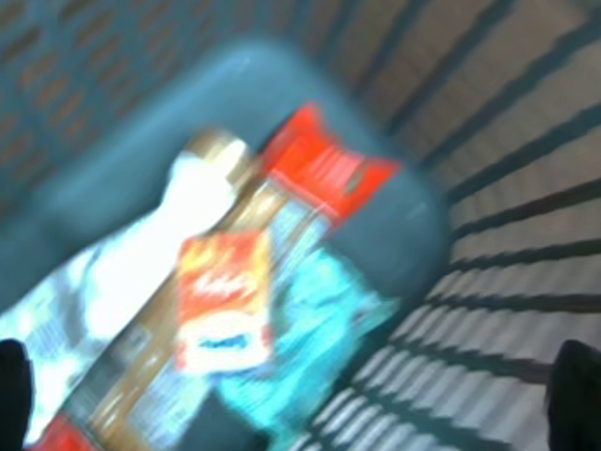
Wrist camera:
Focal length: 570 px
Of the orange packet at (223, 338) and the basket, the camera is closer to the basket.
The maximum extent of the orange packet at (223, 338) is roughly 8.1 cm.
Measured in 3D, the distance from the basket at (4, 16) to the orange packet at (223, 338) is 20.3 cm.
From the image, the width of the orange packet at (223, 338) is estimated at 5.3 cm.
